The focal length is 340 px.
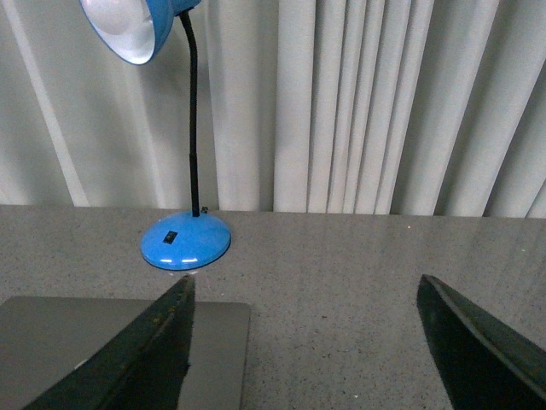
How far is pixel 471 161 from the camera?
23.34 inches

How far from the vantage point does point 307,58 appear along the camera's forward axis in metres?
0.477

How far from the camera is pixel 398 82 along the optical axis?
502mm

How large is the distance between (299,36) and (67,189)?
1.667 ft

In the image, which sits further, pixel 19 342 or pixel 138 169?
pixel 138 169

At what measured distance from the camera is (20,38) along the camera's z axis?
1.573 ft

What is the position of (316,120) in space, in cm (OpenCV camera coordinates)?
(6.8, -14.0, 53.5)

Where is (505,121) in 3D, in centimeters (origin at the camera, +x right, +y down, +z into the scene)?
(36.8, -13.9, 53.4)

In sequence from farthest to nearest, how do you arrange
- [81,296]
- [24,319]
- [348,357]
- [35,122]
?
[35,122], [81,296], [24,319], [348,357]

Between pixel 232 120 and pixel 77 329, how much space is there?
0.357 m

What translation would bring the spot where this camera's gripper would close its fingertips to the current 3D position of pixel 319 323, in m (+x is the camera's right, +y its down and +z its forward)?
(0.048, 0.117, 0.314)

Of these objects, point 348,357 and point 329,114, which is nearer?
point 348,357

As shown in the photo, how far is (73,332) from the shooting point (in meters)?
0.390

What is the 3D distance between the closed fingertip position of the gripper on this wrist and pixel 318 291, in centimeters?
37.7

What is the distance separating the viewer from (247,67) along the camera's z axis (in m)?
0.503

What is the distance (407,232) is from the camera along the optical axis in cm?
58.7

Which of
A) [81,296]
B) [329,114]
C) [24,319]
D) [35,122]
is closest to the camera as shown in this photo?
[24,319]

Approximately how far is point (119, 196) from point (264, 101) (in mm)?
351

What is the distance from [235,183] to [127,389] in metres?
0.556

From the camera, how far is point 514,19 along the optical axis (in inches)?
18.88

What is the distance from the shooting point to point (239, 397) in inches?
12.90

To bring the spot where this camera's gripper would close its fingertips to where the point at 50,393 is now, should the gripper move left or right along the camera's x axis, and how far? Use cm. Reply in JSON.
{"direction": "left", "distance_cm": 4.6}

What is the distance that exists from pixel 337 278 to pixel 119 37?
40.3cm

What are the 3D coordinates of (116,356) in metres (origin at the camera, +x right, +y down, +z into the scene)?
(-0.031, 0.029, 0.066)

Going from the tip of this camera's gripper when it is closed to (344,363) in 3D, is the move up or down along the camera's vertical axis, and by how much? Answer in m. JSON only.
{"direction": "down", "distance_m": 0.145}

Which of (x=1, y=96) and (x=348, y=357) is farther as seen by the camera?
(x=1, y=96)

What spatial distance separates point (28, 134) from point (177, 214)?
314 mm
